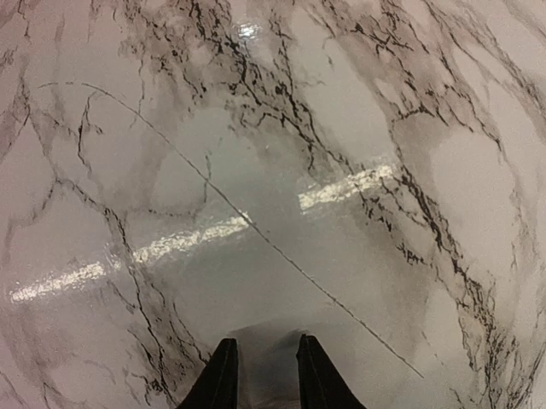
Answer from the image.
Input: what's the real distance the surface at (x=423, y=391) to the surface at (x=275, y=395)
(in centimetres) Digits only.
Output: 6.2
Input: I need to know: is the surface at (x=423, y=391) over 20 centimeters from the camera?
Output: no
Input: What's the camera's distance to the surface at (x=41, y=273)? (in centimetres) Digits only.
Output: 9.9
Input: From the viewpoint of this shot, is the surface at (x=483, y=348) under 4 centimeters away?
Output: no
